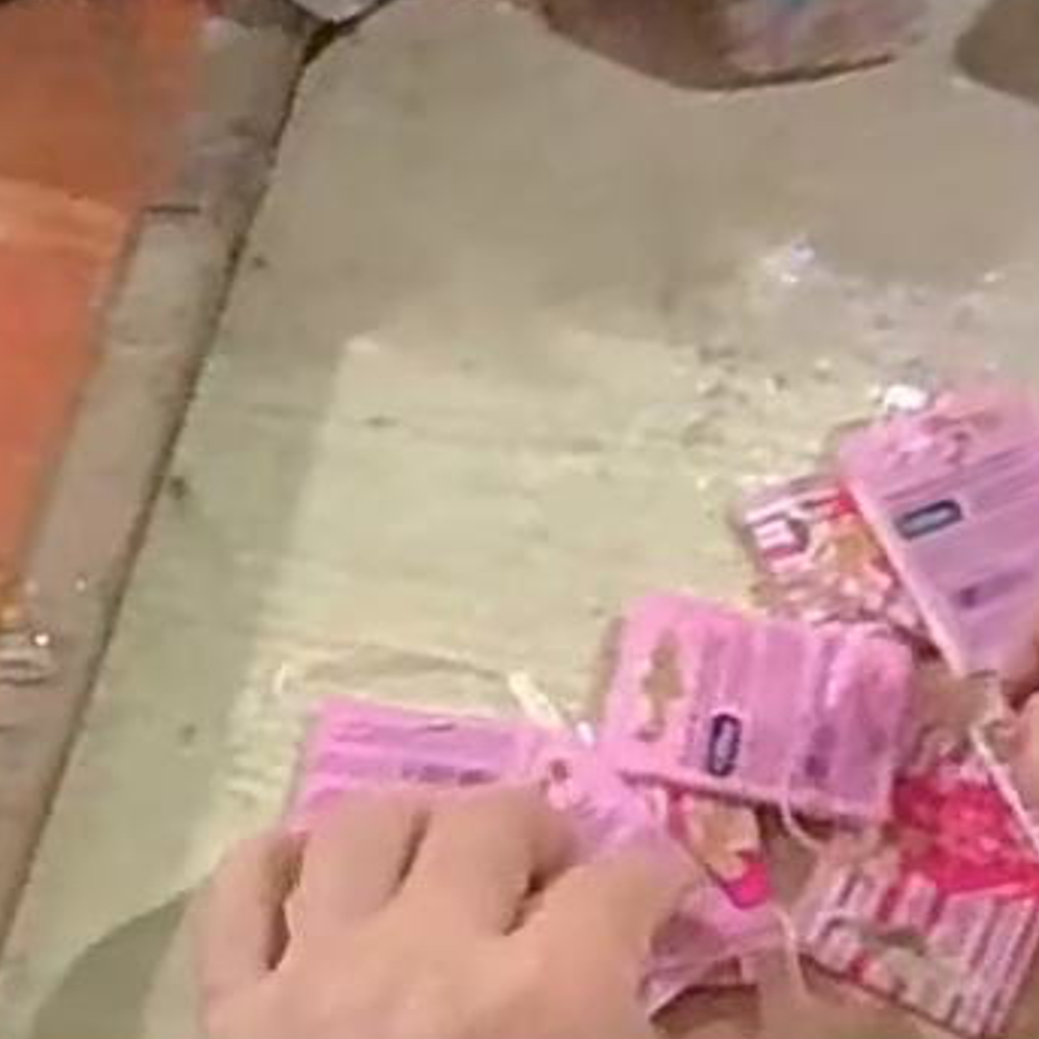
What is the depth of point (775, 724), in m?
0.423
